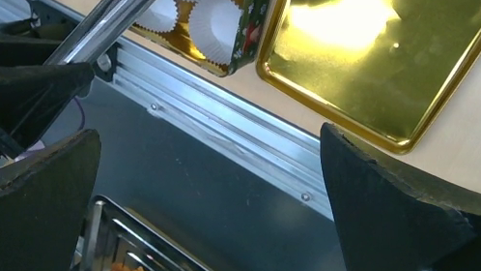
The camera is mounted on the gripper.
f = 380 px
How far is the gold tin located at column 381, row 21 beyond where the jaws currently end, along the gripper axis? 17.9 centimetres
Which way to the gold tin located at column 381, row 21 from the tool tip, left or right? Right
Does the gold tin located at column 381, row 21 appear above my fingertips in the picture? Yes
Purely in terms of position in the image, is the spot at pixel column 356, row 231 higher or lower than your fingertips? Lower
